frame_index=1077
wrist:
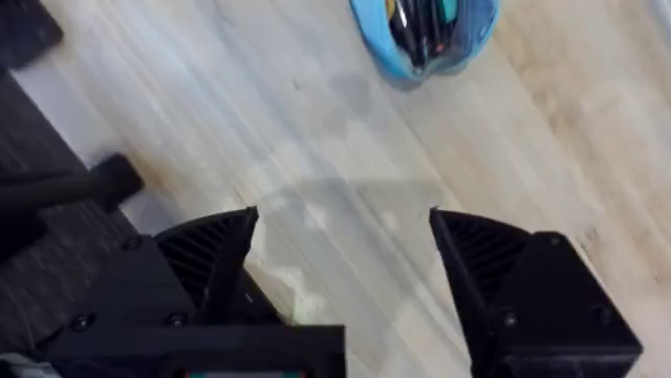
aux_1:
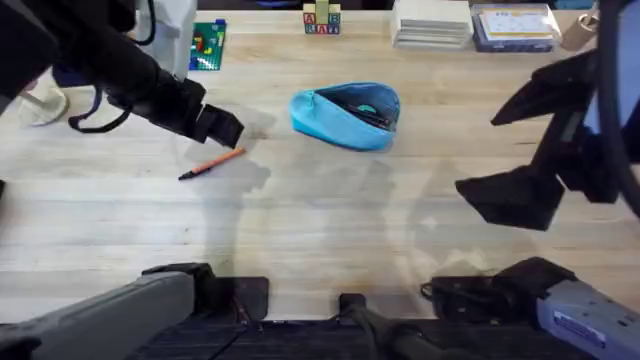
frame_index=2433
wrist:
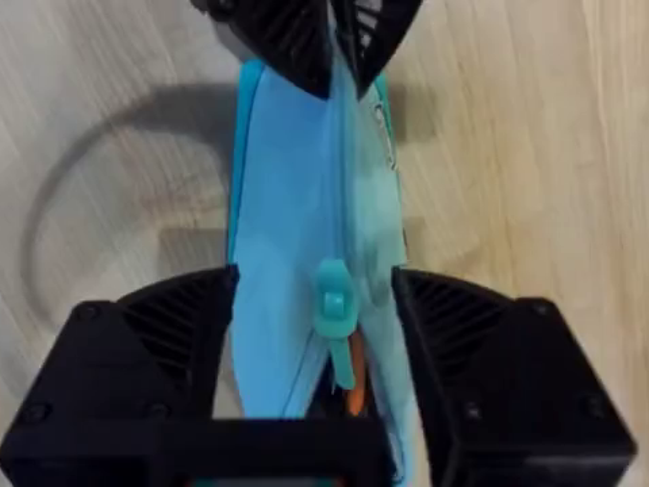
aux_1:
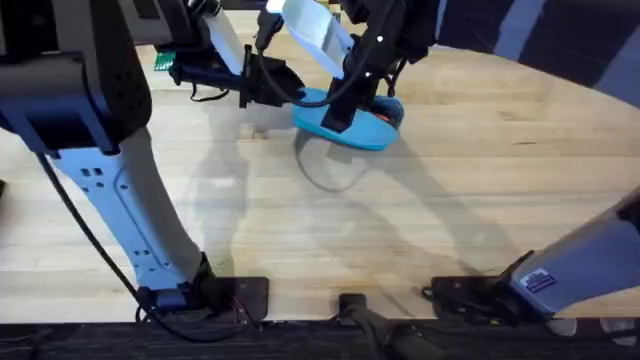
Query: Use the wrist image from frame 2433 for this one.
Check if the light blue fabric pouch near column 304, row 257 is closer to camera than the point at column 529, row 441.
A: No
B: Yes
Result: A
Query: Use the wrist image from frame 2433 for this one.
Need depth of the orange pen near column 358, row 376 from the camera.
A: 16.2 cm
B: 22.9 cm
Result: B
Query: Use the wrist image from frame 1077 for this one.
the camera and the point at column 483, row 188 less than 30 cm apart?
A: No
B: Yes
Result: A
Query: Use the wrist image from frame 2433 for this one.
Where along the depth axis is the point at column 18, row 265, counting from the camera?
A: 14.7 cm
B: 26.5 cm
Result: B
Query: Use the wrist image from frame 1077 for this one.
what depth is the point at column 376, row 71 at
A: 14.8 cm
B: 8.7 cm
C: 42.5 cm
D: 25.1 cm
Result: C
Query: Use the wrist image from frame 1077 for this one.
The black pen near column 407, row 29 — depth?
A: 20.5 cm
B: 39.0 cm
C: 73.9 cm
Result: B
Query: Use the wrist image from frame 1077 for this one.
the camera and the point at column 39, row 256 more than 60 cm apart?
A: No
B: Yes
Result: B
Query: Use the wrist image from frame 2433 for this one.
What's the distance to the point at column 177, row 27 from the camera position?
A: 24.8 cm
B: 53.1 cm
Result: A
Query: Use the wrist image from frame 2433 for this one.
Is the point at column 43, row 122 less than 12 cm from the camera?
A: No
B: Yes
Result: A
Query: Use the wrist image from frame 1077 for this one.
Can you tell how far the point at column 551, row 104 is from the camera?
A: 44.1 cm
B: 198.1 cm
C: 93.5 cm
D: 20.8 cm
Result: A
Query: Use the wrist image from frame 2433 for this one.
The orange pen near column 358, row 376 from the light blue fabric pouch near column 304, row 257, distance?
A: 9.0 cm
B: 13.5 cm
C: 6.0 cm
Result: C
